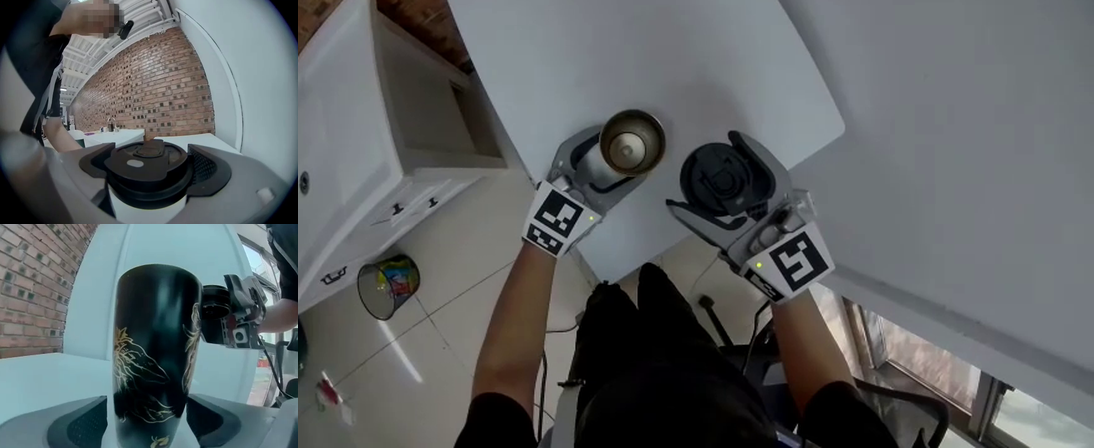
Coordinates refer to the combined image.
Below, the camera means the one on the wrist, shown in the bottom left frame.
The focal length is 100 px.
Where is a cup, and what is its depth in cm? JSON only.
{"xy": [153, 358], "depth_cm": 7.1}
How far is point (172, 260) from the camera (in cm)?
53.0
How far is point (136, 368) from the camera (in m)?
0.075
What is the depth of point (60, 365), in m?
0.343
